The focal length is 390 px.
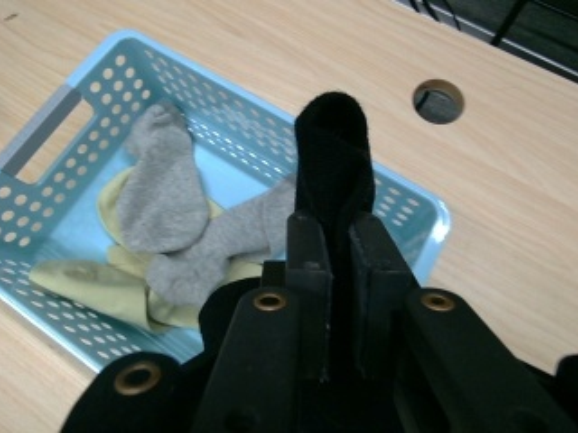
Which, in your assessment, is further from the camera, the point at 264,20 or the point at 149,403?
the point at 264,20

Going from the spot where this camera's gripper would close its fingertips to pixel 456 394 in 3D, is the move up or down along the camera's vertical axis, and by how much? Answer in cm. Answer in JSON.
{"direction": "down", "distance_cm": 1.7}

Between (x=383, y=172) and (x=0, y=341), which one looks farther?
(x=0, y=341)

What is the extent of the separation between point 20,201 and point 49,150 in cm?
9.3

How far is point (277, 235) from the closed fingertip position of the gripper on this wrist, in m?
0.21

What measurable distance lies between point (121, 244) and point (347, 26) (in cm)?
30.3

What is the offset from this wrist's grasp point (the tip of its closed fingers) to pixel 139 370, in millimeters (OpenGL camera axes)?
(-33, -17, 53)

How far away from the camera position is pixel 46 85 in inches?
15.74

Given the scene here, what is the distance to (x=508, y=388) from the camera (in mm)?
51

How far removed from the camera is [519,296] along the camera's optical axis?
0.32m

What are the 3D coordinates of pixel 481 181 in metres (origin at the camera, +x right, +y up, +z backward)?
(0.172, 0.032, -0.347)

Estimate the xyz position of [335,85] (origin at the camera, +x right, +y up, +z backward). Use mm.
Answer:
(45, 127, -380)

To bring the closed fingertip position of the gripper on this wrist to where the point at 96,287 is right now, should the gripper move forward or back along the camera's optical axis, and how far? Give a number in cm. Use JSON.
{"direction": "forward", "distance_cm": 17.5}

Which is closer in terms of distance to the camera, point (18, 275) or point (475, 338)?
point (475, 338)

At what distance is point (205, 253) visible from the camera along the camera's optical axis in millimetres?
311

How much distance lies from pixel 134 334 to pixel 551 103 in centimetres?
42.5

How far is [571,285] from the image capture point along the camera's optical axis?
0.32m

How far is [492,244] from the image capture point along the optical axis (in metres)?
0.33

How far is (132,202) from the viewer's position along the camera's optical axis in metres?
0.32

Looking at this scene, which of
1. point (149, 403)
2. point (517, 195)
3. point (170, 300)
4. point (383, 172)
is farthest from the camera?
point (517, 195)

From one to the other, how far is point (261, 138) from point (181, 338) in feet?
0.58

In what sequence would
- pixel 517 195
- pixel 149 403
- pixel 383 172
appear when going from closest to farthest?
pixel 149 403 < pixel 383 172 < pixel 517 195

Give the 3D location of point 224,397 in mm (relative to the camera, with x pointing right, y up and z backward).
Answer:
(-8, -23, -50)

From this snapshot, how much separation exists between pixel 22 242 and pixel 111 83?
15.0 cm

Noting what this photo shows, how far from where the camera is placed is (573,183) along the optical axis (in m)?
0.34

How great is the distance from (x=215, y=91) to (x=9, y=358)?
0.28 meters

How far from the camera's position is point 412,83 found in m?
0.38
